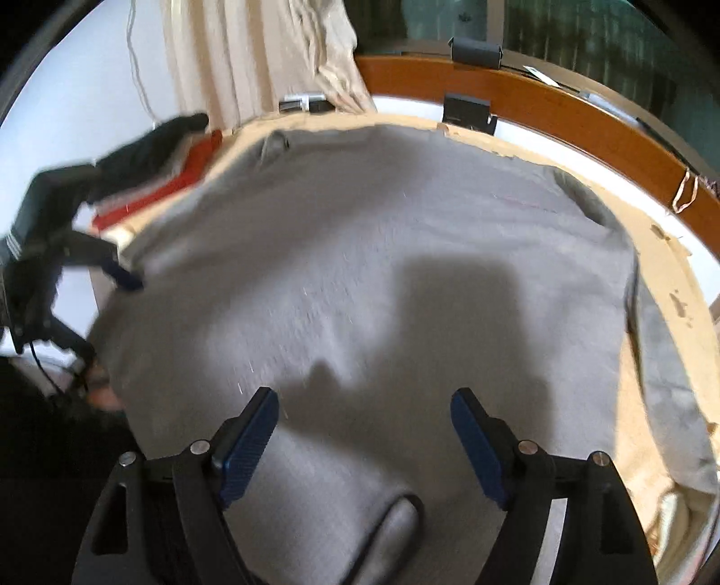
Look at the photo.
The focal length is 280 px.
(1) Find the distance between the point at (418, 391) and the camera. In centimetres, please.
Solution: 15.6 centimetres.
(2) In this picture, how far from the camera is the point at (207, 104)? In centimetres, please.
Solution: 71.2 centimetres.
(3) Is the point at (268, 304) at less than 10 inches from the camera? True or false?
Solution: True.
